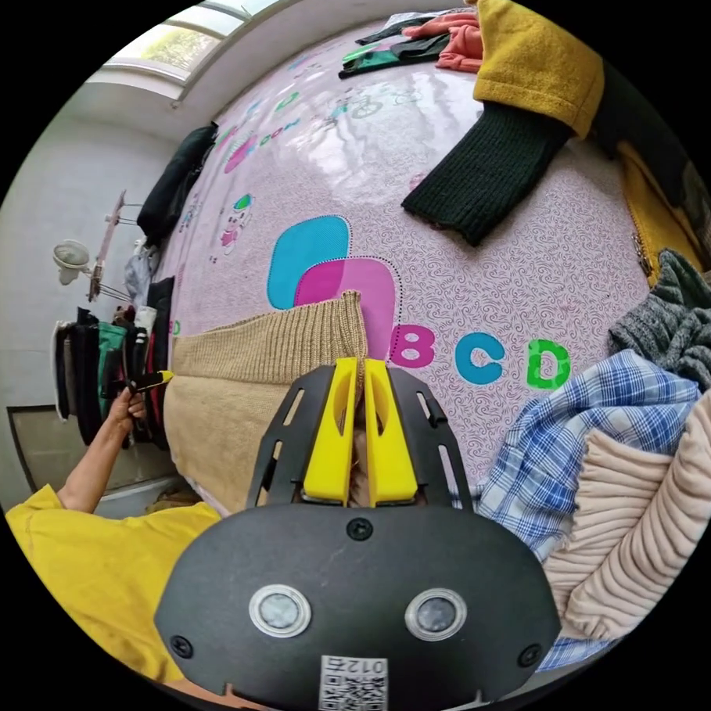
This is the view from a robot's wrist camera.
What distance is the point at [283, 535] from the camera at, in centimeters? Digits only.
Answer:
4.1
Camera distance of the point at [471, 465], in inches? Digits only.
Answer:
8.1
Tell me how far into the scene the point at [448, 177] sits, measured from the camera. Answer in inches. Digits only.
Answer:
8.1
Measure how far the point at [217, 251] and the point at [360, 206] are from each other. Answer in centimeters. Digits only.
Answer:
42.6
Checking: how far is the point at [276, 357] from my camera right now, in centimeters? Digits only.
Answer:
30.2
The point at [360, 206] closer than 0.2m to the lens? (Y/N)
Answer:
N
